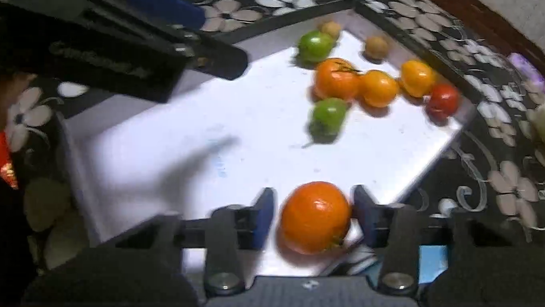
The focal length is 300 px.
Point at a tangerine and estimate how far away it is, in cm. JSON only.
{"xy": [317, 213], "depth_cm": 12.9}
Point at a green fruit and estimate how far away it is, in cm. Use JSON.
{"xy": [315, 45], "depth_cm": 26.1}
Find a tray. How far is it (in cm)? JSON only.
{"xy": [192, 155], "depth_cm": 19.3}
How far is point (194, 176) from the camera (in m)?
0.183
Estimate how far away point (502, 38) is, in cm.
137.0
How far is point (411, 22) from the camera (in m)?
0.392
